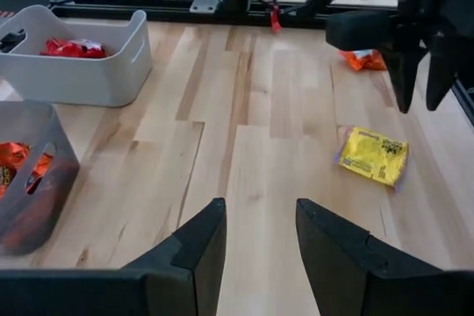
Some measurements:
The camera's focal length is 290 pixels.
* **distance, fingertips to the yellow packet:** 279 millimeters
